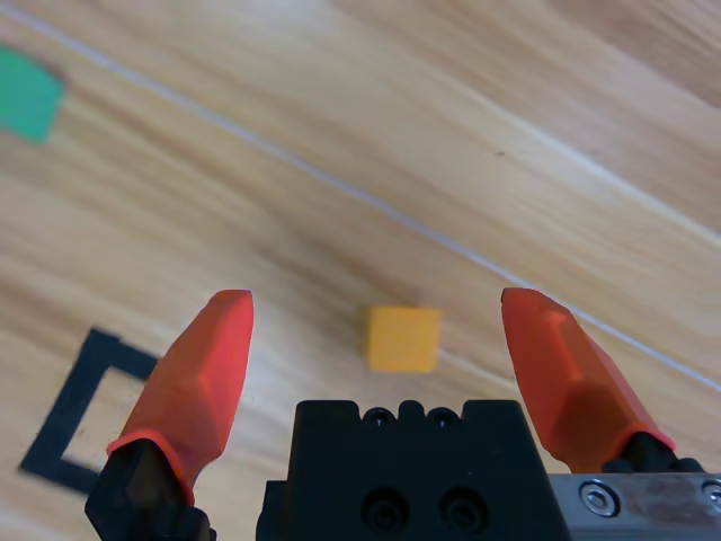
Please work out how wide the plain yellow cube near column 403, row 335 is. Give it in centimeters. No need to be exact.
I'd say 4 centimeters.
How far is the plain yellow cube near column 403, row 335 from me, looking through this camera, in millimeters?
Somewhere near 259 millimeters.
